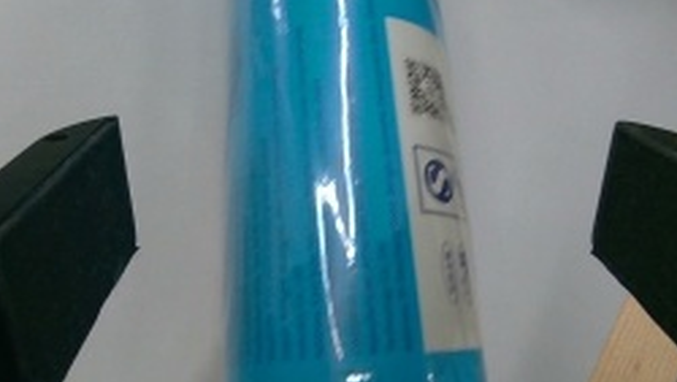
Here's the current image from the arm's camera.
(1) From where the camera sits, does the tube at (334, 177) lie nearer than pixel (572, 52)?
Solution: yes
(2) From this vantage point, how far off is pixel (418, 182) (mm)?
Solution: 128 mm
(3) Measure the straight-line distance from pixel (329, 50) to pixel (586, 163). [mm]
Solution: 104 mm
